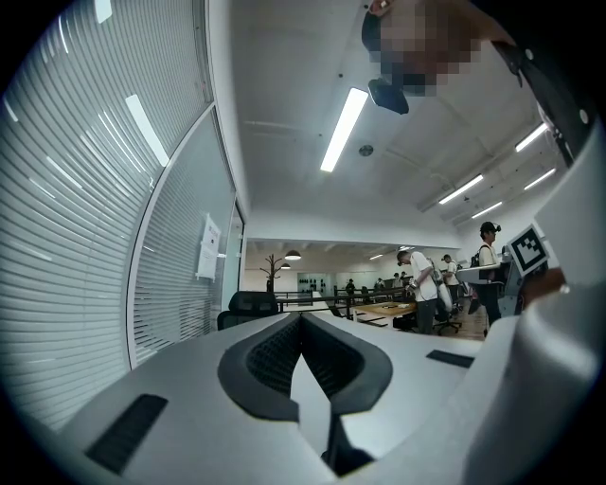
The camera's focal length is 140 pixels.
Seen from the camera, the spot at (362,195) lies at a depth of 3.3m.
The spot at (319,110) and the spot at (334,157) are 0.8m apart.
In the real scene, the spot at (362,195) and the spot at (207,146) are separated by 3.4m, point to point.
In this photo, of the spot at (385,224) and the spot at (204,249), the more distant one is the spot at (385,224).
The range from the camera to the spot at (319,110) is 1.6m.
